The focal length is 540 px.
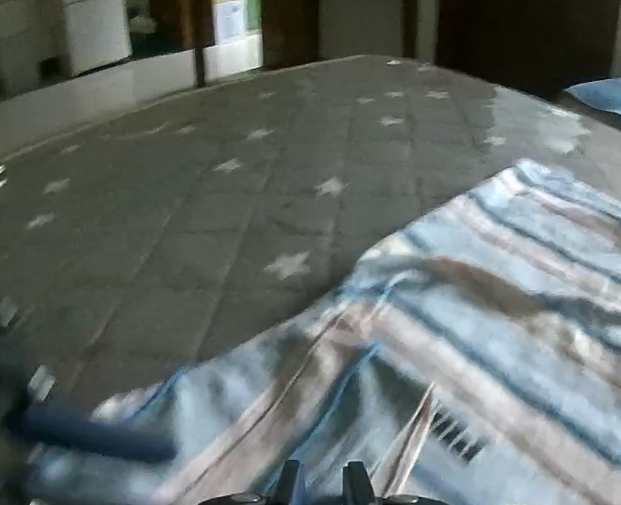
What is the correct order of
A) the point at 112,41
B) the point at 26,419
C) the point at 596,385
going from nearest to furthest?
the point at 26,419, the point at 596,385, the point at 112,41

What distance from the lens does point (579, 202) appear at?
348mm

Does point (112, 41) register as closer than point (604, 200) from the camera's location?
No

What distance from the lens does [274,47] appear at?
3.138 meters

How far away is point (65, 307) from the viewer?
271 millimetres

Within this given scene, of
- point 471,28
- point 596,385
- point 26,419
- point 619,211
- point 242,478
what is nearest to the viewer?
point 26,419

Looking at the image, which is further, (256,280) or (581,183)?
(581,183)

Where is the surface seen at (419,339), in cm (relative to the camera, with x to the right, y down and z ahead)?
(4.8, 3.8, 23.4)

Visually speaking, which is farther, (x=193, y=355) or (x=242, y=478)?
(x=193, y=355)

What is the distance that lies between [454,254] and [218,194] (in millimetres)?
171

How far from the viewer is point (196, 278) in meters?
0.286

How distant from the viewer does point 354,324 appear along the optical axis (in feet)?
0.784

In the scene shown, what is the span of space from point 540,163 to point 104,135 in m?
0.404

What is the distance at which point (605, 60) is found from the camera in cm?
183.8

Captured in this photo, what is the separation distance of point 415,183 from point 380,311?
157mm

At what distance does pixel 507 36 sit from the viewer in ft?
7.420

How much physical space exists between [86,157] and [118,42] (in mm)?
4053

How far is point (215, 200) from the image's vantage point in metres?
0.363

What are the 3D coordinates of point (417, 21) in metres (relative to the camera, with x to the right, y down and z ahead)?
(0.514, -1.170, 2.492)

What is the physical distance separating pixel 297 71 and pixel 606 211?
0.440 metres

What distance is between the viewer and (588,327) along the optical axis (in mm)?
243

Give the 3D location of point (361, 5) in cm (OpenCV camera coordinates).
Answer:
(26.0, -135.3, 270.6)

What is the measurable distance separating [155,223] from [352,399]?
196 millimetres
